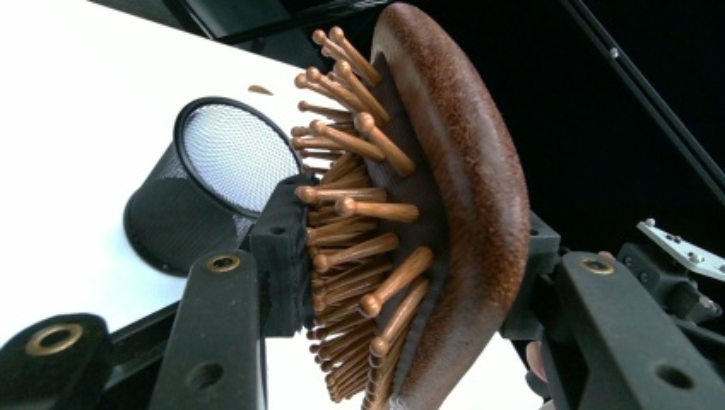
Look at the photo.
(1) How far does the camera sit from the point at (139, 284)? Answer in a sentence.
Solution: It's roughly 9.5 in from the lens.
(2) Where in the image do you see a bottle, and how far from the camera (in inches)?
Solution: The camera can't see the bottle from here.
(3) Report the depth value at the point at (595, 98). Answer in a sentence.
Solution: That's 39.6 in.
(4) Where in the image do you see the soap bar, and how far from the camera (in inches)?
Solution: I can't see the soap bar here.
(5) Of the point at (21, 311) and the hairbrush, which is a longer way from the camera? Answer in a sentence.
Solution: The point at (21, 311) is further.
